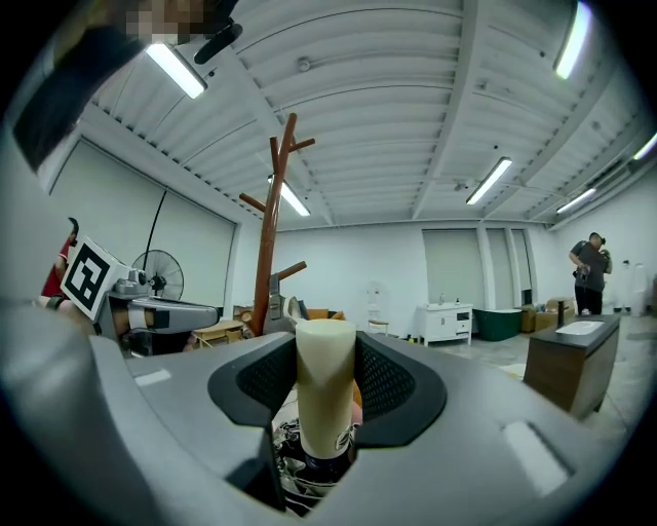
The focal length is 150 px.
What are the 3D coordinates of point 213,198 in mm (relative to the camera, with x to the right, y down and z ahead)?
(-2281, -1137, 2533)

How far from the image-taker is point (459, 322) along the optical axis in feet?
7.383

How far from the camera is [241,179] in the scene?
7.668 feet

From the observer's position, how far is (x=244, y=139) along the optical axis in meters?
1.552

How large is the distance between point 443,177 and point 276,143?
279.5cm

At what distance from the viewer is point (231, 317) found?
2831mm

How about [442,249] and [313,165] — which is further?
[442,249]

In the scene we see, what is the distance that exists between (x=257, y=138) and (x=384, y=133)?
1.555m

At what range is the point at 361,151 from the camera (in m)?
1.806

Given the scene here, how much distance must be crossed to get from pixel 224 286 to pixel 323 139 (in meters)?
3.359

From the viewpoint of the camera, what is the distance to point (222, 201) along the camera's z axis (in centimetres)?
275.6

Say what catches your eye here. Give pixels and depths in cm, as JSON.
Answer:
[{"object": "stand", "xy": [270, 246], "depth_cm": 33.2}]

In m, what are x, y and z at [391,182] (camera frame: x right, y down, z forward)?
(1.057, -1.254, 2.371)

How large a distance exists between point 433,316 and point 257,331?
10.242ft

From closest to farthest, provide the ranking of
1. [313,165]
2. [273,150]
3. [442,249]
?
[273,150], [313,165], [442,249]

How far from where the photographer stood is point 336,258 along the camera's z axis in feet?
11.945

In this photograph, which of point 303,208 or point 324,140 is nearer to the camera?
point 324,140

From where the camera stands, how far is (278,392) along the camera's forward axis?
0.077 meters
